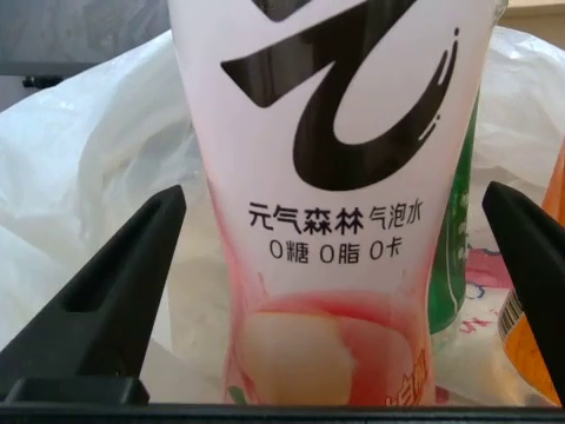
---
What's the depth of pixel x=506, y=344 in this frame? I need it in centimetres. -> 14.0
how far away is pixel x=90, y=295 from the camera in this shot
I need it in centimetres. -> 8.0
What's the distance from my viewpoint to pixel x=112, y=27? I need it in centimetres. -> 47.5
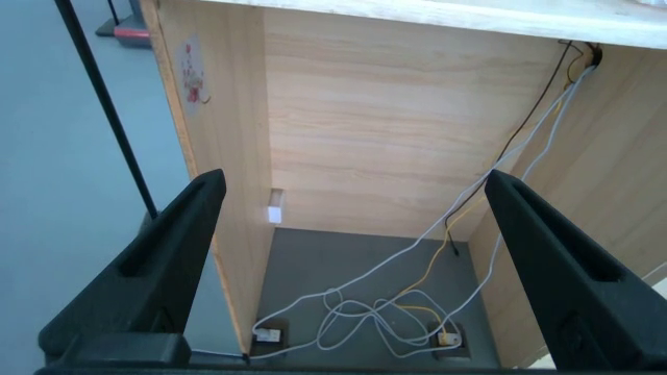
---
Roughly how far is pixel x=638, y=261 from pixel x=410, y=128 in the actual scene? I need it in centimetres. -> 57.3
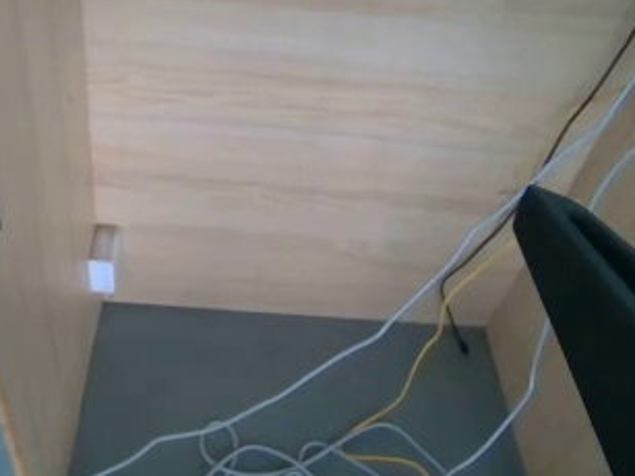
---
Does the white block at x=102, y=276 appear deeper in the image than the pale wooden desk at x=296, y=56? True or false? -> True
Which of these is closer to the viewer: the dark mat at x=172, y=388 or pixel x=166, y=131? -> pixel x=166, y=131
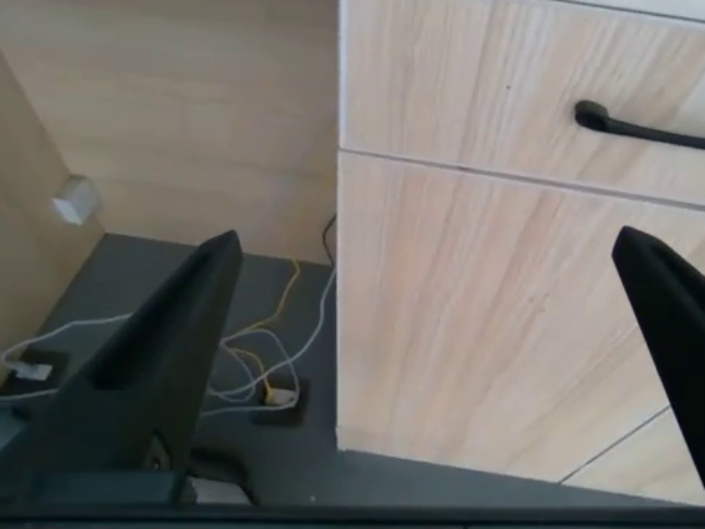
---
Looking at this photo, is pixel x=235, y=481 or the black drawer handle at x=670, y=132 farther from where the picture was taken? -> pixel x=235, y=481
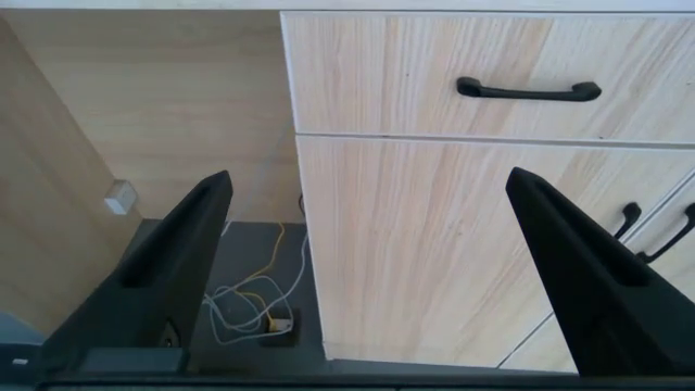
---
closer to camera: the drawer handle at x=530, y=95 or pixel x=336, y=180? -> drawer handle at x=530, y=95
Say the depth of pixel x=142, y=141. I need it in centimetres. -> 105.4
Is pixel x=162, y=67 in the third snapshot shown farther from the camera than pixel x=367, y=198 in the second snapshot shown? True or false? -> False
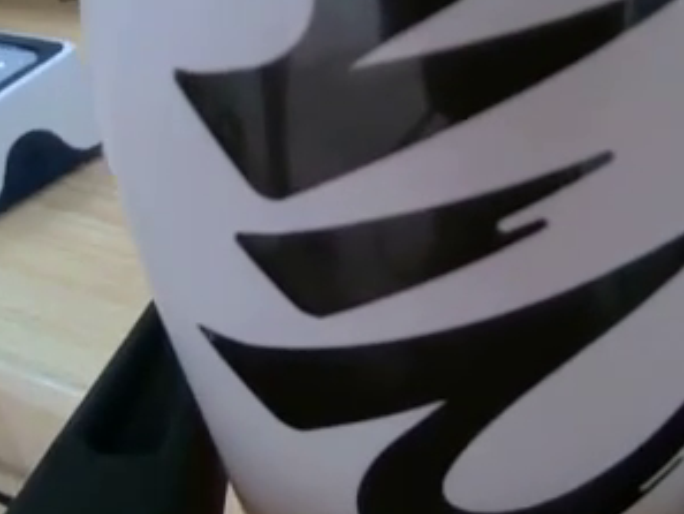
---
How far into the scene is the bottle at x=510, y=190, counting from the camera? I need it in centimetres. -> 5.6
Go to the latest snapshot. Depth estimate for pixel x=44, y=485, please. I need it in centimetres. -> 7.8
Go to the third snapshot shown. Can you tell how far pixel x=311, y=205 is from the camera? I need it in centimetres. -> 113.2
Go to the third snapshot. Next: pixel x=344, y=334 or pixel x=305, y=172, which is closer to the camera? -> pixel x=305, y=172
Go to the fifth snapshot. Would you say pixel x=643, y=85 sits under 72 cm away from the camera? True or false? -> True
